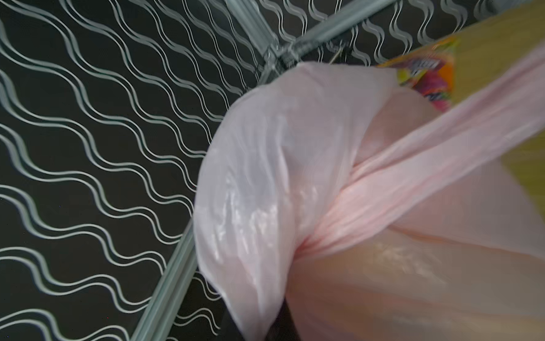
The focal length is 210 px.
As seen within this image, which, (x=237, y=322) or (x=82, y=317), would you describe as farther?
(x=82, y=317)

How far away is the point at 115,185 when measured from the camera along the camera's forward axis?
0.250 m

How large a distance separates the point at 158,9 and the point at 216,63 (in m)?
0.120

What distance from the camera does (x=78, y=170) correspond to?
0.734 feet

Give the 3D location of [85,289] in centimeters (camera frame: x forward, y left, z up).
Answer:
(22.2, 20.9, -12.3)

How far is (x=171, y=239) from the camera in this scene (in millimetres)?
297

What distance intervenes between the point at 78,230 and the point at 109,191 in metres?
0.049

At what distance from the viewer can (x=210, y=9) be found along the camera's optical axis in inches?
15.89

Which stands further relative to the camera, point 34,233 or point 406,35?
point 406,35

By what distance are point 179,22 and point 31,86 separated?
0.771ft

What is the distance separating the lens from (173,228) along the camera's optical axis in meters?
0.301

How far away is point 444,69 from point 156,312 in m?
0.429

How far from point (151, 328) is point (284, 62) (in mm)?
540

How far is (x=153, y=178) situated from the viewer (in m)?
0.286

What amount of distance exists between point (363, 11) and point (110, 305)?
0.590 m

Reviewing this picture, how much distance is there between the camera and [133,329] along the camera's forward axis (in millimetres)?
250

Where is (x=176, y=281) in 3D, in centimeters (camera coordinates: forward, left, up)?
(27.5, 13.1, -13.9)

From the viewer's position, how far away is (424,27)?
0.422 meters

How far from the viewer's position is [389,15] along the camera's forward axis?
41.9 centimetres

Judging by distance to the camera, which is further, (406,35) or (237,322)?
(406,35)

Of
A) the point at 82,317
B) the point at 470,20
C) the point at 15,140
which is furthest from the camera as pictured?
the point at 470,20

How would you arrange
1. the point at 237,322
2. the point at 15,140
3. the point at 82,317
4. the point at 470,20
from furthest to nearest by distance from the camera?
1. the point at 470,20
2. the point at 82,317
3. the point at 15,140
4. the point at 237,322

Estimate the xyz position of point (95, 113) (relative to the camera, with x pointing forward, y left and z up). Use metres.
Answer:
(0.241, 0.222, 0.067)
